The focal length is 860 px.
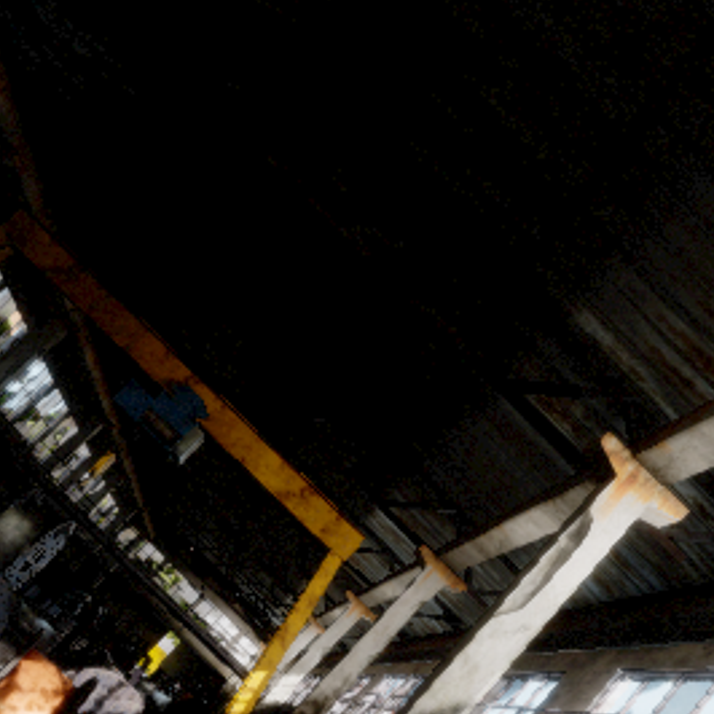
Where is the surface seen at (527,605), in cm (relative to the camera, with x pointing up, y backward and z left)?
(-260, -860, -178)

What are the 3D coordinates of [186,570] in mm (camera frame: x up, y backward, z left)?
(-16877, -64946, 13257)

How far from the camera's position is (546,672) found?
16.1 meters

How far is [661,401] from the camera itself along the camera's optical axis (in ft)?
37.7

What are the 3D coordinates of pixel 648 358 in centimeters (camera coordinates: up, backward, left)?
(-12, -1118, -370)

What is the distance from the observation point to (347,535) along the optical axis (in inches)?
652

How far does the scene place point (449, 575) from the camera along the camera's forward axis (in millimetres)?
16621

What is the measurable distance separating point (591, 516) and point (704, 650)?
4.08 meters

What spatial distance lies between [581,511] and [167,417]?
944 centimetres

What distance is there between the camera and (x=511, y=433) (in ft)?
49.6

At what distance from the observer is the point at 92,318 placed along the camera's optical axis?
1726cm

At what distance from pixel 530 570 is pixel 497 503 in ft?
28.6

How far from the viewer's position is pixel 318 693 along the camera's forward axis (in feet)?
50.3

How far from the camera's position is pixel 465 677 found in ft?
26.9

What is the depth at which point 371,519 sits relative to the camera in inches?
981
